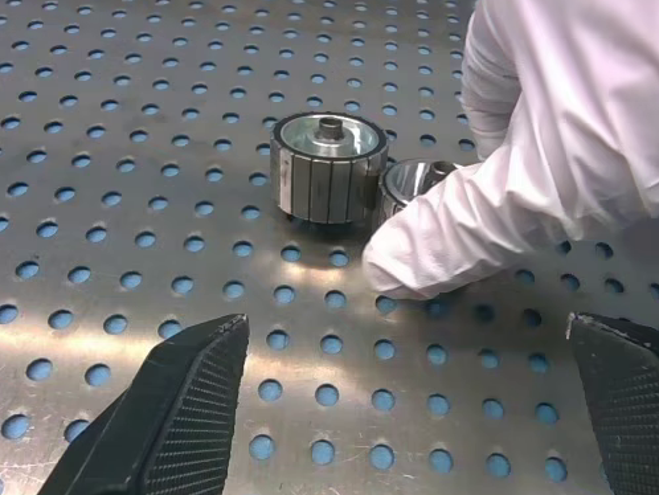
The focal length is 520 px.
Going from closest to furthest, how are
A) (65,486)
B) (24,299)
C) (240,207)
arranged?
(65,486) < (24,299) < (240,207)

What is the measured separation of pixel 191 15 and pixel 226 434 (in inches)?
14.71

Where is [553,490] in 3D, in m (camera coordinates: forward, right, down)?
(0.185, 0.082, 0.089)

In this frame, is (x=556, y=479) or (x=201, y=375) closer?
(x=201, y=375)

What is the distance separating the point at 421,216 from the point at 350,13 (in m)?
0.279

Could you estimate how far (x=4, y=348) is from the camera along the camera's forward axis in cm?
20.1

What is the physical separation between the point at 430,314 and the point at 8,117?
25.1cm

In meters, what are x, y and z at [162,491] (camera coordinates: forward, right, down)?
(0.062, -0.020, 0.030)

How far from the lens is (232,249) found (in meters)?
0.244

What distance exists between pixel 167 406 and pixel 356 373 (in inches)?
5.80

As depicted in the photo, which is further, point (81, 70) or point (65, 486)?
point (81, 70)

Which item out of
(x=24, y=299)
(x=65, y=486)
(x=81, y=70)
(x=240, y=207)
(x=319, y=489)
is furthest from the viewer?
(x=81, y=70)

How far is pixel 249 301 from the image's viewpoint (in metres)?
0.227

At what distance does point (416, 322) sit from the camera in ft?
0.740

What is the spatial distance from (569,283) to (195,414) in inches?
8.70

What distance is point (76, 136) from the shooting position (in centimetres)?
28.6

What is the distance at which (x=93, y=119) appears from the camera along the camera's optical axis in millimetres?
298

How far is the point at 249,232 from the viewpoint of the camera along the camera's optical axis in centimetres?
25.1

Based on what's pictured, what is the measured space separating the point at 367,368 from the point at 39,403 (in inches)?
4.83

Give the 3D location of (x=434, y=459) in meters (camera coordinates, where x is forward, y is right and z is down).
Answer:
(0.191, 0.039, 0.079)

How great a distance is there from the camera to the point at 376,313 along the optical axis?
227mm

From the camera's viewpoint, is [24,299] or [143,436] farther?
[24,299]

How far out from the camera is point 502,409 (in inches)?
8.05
